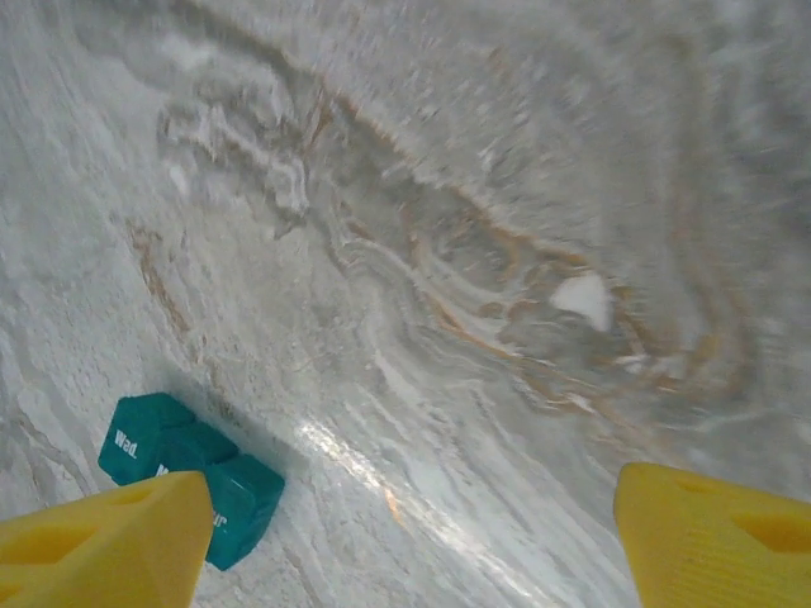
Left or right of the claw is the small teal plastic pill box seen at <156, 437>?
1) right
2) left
2
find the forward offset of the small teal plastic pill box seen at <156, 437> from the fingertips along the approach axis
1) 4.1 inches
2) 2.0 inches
1
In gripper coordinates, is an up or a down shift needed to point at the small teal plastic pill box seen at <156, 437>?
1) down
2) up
1
